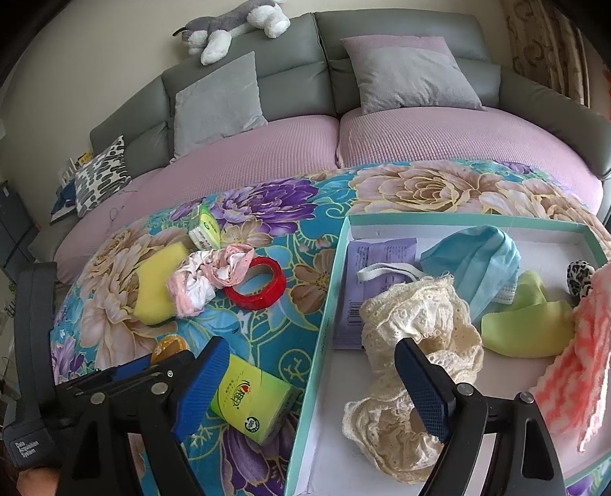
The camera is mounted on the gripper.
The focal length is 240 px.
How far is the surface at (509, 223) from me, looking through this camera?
Approximately 0.170 m.

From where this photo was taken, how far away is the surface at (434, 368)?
Approximately 0.075 m.

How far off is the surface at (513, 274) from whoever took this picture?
Approximately 0.127 m.

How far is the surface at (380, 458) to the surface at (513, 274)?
Approximately 0.153 m.

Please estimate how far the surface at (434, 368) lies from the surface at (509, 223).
Approximately 0.187 m.

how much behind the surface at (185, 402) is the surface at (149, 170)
Approximately 0.945 m.

